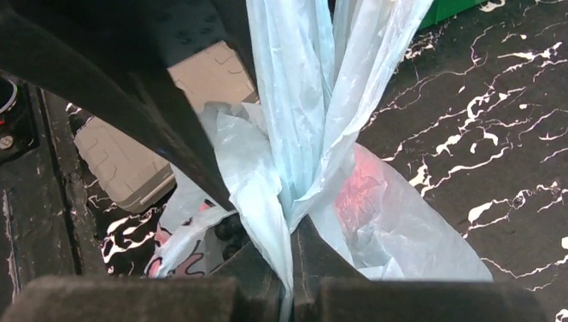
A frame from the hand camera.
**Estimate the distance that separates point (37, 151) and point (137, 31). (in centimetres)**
around 43.3 cm

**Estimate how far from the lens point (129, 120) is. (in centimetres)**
around 13.6 cm

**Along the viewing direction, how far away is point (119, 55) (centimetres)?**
around 12.8 cm

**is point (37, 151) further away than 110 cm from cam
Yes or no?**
no

